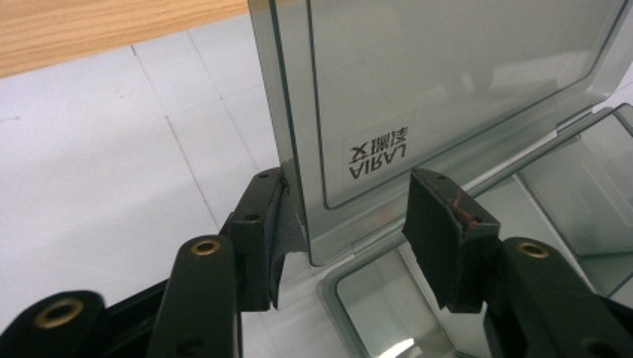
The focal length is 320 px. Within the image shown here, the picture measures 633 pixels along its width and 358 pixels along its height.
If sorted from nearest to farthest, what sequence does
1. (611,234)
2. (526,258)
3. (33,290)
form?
(526,258) < (33,290) < (611,234)

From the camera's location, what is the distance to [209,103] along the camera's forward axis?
0.175m

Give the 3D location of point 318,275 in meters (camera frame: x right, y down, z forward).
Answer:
(0.002, 0.047, 0.156)

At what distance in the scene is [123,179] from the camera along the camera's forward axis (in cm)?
15.4

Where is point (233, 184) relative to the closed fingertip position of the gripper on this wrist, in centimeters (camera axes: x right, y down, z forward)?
(-5.2, -0.4, 5.0)

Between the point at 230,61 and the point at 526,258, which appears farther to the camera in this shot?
the point at 230,61

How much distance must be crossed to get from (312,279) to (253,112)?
94mm

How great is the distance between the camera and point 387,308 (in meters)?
0.156

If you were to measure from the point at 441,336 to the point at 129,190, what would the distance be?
165 mm

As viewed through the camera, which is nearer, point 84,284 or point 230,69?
point 84,284

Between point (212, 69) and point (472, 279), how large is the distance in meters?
0.166

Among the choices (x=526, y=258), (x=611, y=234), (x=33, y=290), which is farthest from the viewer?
(x=611, y=234)

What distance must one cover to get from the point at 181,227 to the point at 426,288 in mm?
123

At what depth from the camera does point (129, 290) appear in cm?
13.9

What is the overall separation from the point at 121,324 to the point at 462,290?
0.237ft

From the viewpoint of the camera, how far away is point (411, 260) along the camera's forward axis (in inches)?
6.50

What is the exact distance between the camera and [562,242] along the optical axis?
0.601ft

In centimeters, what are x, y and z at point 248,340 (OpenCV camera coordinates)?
(-2.9, 7.1, 14.1)

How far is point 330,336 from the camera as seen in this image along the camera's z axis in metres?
0.148

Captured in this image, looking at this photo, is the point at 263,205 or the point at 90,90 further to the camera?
the point at 90,90

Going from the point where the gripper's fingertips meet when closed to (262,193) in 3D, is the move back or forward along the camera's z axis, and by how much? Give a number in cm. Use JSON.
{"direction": "back", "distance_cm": 2.3}

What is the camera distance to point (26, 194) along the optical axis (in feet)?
0.473

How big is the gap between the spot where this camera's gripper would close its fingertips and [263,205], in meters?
0.039

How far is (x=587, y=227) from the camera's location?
0.169m

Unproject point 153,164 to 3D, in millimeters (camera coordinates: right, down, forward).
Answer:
(-80, -7, 159)

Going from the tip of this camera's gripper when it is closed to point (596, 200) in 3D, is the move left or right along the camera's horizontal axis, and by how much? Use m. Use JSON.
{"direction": "right", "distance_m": 0.129}

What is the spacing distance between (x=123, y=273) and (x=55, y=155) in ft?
0.217
